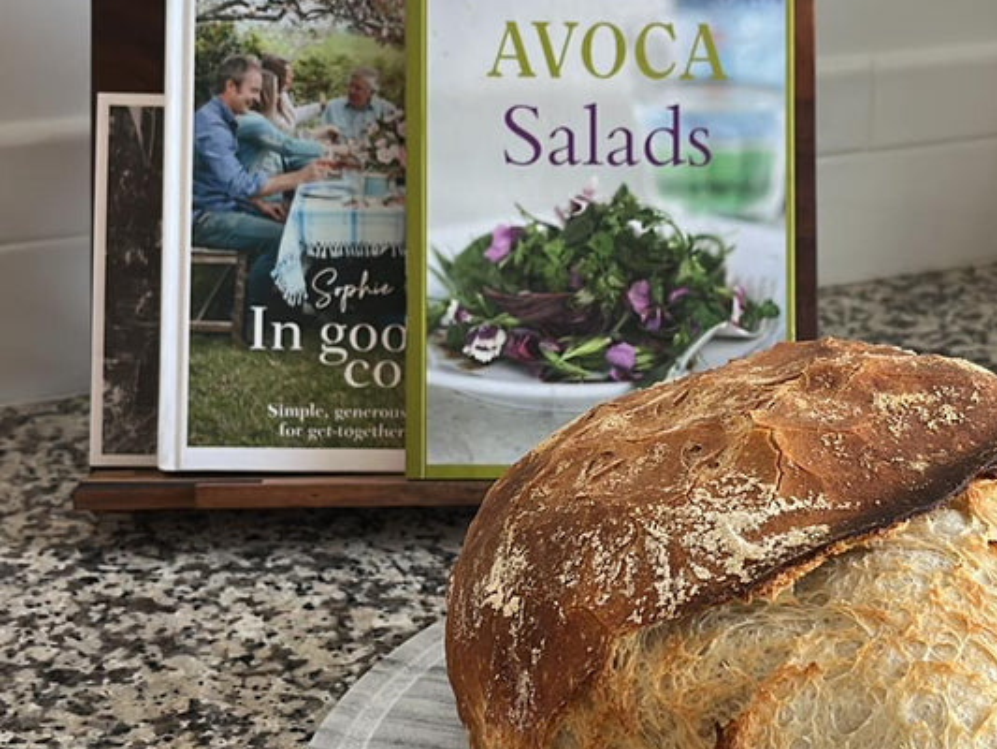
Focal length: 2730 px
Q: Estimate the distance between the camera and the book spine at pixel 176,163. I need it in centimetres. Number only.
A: 113.7
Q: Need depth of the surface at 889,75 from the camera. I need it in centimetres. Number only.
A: 140.4
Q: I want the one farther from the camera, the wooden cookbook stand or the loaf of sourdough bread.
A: wooden cookbook stand
